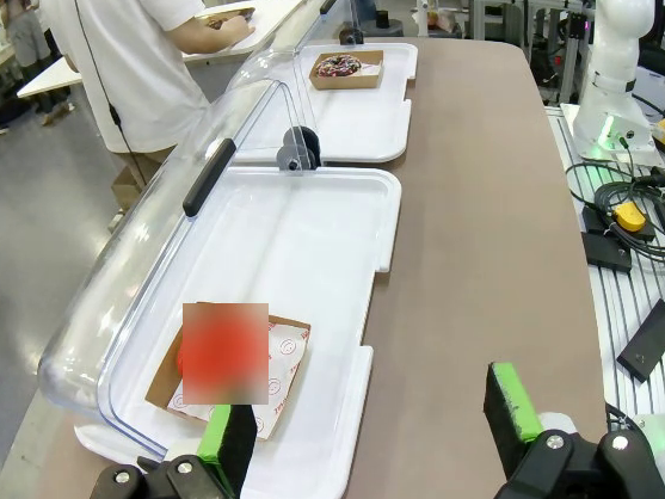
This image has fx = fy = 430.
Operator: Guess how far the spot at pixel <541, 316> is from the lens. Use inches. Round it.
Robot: I'd estimate 18 in.
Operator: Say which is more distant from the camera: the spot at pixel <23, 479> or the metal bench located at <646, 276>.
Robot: It would be the spot at pixel <23, 479>.
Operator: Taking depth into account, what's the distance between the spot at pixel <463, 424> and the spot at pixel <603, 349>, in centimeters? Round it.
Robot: Roughly 33 cm in a straight line.
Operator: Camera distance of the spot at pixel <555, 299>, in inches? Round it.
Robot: Approximately 18 in.
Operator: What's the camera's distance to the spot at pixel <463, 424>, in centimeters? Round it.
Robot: Approximately 38 cm.
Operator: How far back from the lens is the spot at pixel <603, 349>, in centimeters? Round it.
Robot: About 55 cm from the camera.
